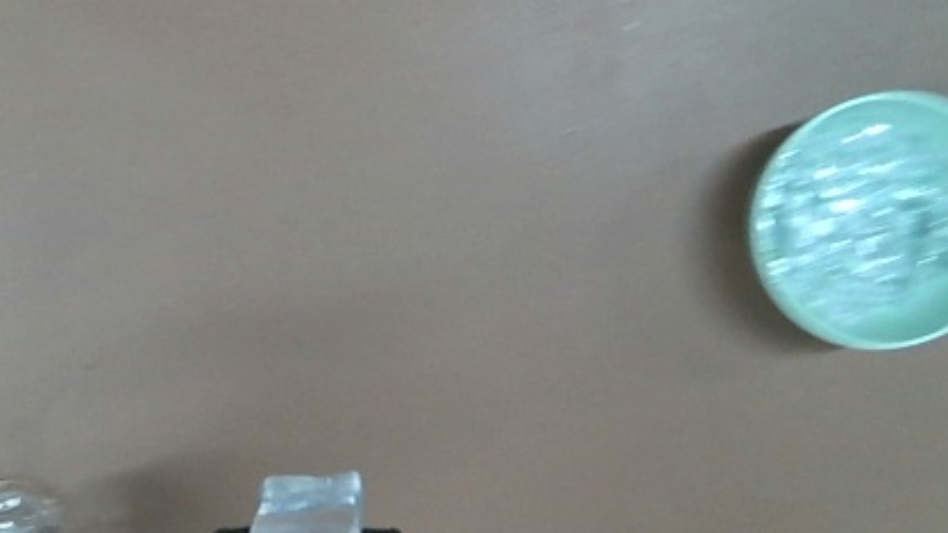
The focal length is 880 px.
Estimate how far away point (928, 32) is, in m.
0.50
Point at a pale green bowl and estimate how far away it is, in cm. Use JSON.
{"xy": [940, 286], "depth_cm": 47.8}
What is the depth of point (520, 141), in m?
0.52
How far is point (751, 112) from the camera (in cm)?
50.8
